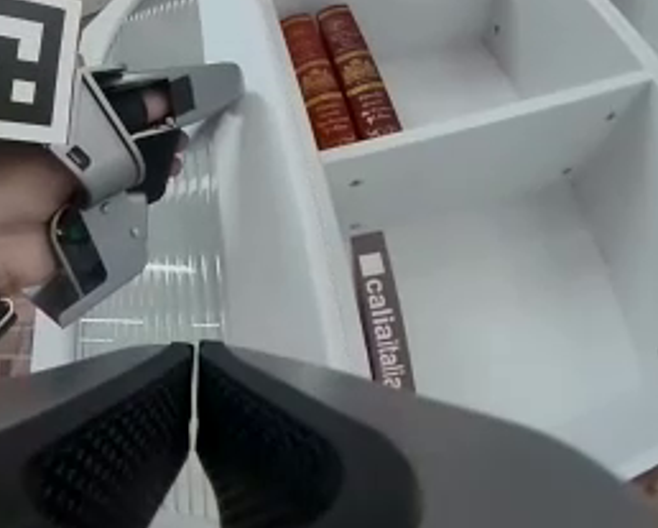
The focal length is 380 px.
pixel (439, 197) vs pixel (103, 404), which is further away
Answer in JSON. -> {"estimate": "pixel (439, 197)"}
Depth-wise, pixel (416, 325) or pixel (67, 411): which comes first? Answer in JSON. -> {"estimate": "pixel (67, 411)"}
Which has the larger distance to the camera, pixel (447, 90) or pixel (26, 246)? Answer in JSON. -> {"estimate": "pixel (447, 90)"}
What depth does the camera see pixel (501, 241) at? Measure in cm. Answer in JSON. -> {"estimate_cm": 57.6}
